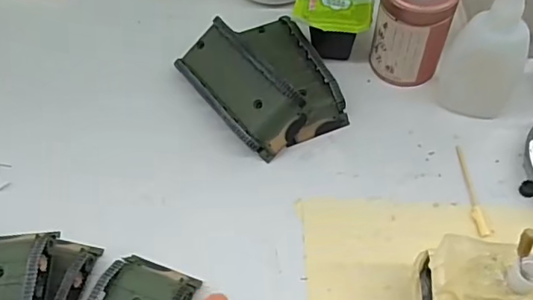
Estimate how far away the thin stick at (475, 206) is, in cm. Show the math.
Opposite edges: (455, 146), (487, 236)
Real size ≈ 5.4 cm
Apparent size = √((487 − 455)² + (236 − 146)²) = 96 px
Focal length ≈ 530 px
Distance from the camera = focal length × real size ÷ apparent size = 530 × 5.4 ÷ 96 = 29.8 cm
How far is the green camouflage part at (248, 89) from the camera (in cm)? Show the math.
Opposite edges: (194, 44), (294, 140)
Real size ≈ 8.6 cm
Apparent size = √((294 − 194)² + (140 − 44)²) = 139 px
Distance from the camera = focal length × real size ÷ apparent size = 530 × 8.6 ÷ 139 = 32.8 cm
